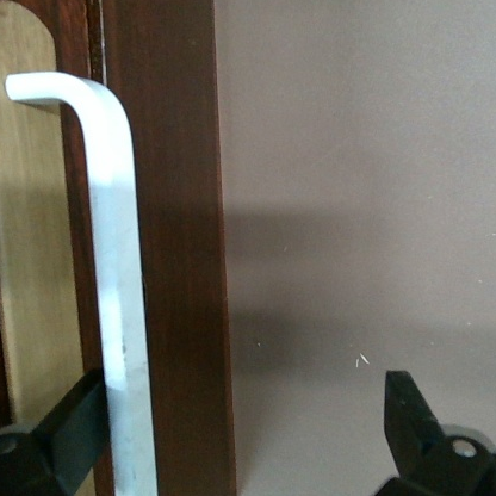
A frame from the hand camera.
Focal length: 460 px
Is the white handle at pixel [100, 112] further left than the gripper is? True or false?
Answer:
true
